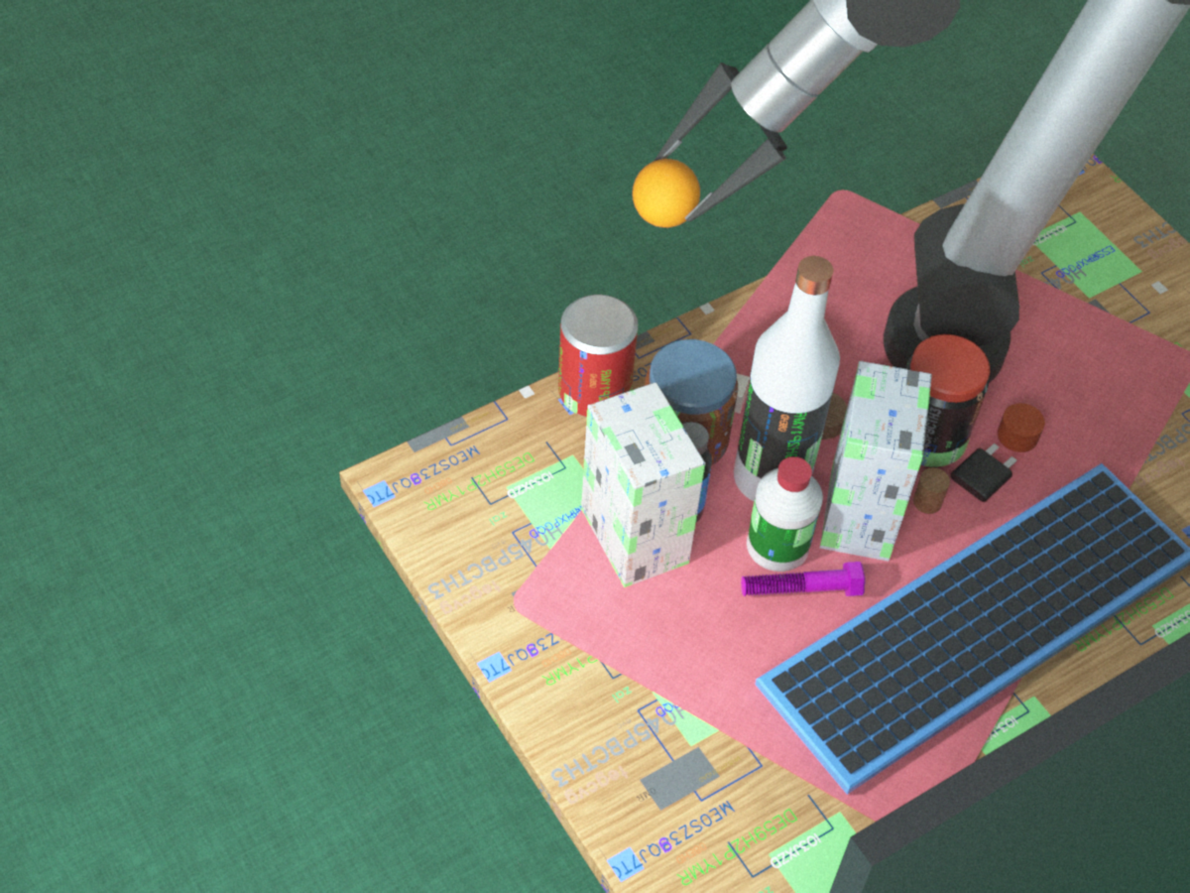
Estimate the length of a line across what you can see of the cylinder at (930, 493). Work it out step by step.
Actual size ≈ 4.3 cm
Endpoints: (924, 512), (938, 469)
Size in the image = sqrt((938 - 924)^2 + (512 - 469)^2) = 45 px
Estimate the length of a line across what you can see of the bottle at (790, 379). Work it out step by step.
Actual size ≈ 7.4 cm
Endpoints: (751, 372), (833, 387)
Size in the image = sqrt((833 - 751)^2 + (387 - 372)^2) = 83 px
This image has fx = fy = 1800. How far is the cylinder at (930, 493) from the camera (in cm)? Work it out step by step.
Distance = focal length * actual size / size in the image = 1800 * 4.3 / 45 = 172.0 cm
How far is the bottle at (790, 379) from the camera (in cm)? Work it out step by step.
Distance = focal length * actual size / size in the image = 1800 * 7.4 / 83 = 160.5 cm
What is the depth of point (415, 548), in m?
1.696
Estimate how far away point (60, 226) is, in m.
2.812
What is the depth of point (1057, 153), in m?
1.589
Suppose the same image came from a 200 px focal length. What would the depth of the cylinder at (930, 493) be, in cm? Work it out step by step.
Distance = focal length * actual size / size in the image = 200 * 4.3 / 45 = 19.1 cm
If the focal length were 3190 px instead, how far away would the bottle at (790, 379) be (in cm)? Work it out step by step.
Distance = focal length * actual size / size in the image = 3190 * 7.4 / 83 = 284.4 cm
